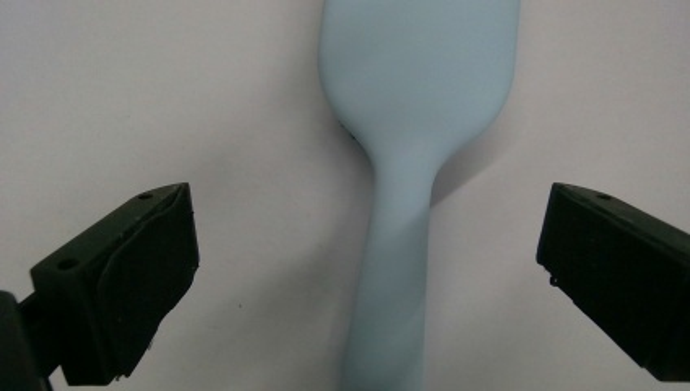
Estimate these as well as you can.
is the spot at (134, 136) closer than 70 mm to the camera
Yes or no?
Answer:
no
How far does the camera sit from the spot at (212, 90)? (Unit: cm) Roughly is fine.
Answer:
15 cm
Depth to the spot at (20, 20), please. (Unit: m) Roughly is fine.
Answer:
0.16 m
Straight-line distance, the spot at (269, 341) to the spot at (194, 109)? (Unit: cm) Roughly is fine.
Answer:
10 cm
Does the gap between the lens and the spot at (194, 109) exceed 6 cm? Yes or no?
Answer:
yes
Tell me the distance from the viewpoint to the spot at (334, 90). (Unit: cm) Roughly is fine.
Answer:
12 cm
